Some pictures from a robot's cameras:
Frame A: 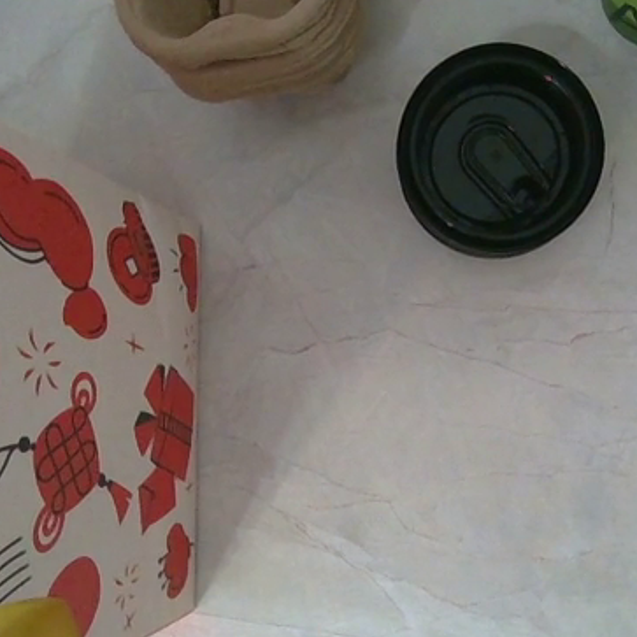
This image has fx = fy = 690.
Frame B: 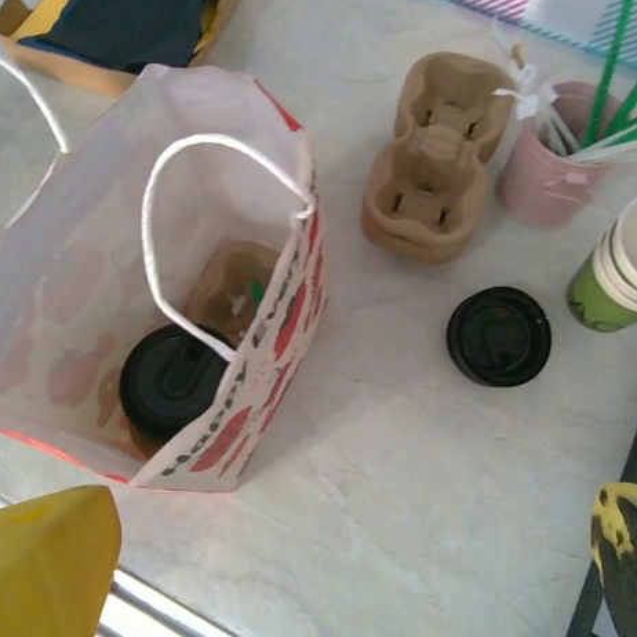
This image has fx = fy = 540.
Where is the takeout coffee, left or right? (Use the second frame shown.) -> Left
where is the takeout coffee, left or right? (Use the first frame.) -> Right
